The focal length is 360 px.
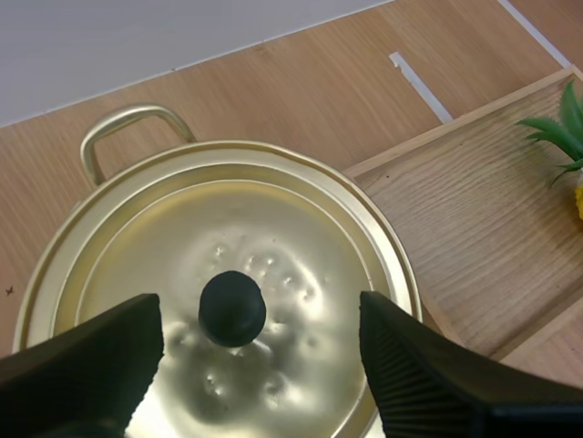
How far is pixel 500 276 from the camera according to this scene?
0.249 meters

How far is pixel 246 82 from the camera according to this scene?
0.959 feet

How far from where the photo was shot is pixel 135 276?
156mm

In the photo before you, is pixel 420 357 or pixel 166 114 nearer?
pixel 420 357

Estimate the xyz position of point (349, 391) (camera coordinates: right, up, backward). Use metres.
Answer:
(0.022, -0.074, -0.151)

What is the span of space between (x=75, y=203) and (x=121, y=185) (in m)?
0.098

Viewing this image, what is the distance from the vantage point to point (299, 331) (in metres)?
0.152

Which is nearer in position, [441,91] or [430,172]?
[430,172]

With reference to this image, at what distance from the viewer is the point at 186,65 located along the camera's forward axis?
289mm

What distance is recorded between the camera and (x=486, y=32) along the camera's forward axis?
35.6 centimetres

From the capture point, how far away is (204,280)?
0.155 metres

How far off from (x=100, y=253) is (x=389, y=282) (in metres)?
0.134

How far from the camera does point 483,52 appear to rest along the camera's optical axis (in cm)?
34.4

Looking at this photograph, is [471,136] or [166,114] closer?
[166,114]

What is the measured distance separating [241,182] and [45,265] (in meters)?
0.093

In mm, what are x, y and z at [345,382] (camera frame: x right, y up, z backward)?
(20, -70, -151)

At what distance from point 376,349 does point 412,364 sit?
0.080 ft

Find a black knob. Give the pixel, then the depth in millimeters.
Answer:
(232,307), 129 millimeters
